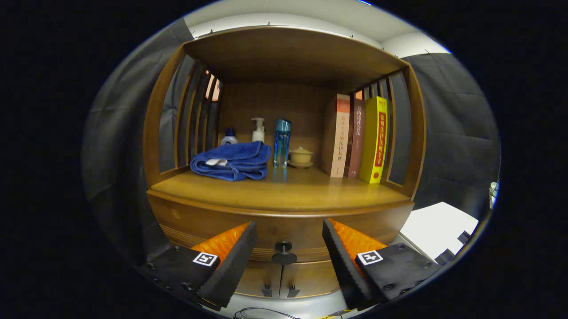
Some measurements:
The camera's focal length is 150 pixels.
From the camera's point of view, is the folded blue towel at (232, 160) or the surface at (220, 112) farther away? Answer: The surface at (220, 112)
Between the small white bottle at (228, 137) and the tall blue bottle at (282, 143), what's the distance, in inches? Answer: Approx. 7.7 in
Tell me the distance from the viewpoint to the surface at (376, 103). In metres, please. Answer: Approx. 0.307 m
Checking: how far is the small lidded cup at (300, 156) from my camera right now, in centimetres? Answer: Approx. 47.7 cm
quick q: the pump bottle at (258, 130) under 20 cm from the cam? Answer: No
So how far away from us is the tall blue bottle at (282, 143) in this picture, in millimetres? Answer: Approx. 491 mm
